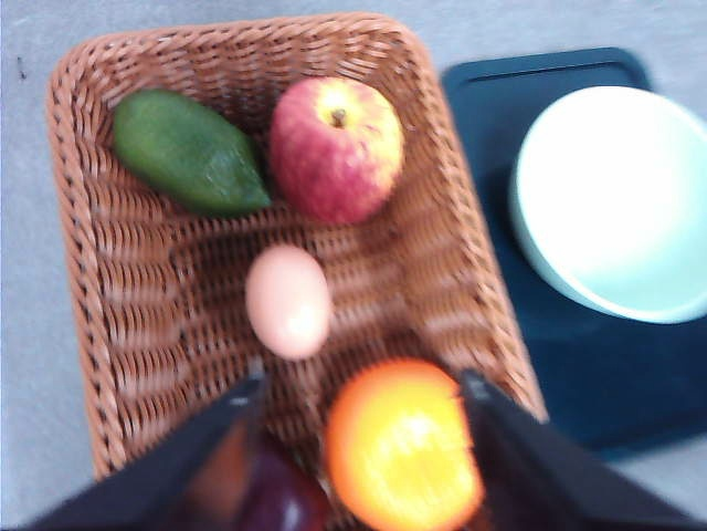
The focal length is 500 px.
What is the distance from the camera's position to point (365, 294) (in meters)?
0.297

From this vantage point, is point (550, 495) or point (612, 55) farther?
point (612, 55)

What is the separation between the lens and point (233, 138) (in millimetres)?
254

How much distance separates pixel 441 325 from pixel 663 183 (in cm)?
18.2

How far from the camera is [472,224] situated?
10.34 inches

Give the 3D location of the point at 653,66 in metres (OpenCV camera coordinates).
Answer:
(0.218, -0.151, 0.385)

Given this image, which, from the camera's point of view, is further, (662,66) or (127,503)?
(662,66)

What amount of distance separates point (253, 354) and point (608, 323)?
225 mm

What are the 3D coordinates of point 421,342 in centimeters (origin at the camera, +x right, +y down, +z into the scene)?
(3.1, 4.5, 29.0)

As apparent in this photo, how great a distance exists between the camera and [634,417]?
1.027 ft

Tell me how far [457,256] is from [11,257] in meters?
0.247

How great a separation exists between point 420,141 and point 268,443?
0.174 metres

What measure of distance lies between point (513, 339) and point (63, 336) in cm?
24.0

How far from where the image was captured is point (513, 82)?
357mm

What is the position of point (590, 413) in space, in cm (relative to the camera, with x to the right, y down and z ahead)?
(13.7, 9.1, 31.0)

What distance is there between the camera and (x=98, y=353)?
0.711ft

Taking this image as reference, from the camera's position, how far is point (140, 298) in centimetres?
25.2

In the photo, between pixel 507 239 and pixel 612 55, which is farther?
pixel 612 55

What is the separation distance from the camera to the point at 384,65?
29.2 cm

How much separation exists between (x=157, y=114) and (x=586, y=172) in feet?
0.870

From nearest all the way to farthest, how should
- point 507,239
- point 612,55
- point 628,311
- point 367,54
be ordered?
point 628,311 → point 367,54 → point 507,239 → point 612,55

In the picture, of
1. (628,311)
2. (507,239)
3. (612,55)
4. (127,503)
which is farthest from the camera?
(612,55)

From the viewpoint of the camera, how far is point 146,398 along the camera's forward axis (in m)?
0.235
